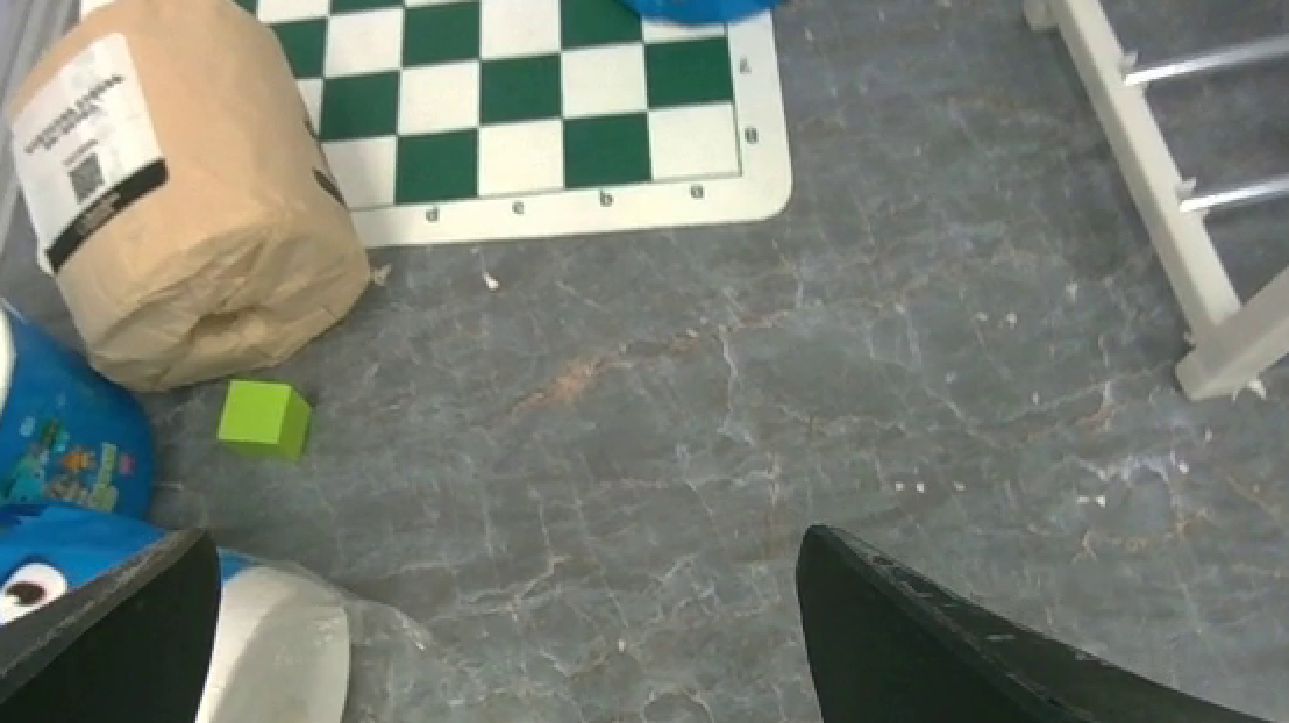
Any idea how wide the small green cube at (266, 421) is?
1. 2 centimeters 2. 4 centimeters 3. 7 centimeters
2
